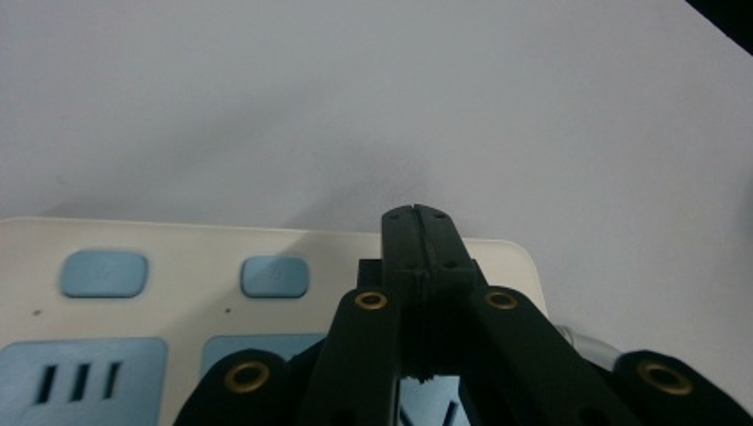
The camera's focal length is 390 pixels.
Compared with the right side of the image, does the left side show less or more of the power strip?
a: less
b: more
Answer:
b
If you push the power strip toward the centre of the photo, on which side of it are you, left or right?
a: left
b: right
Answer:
a
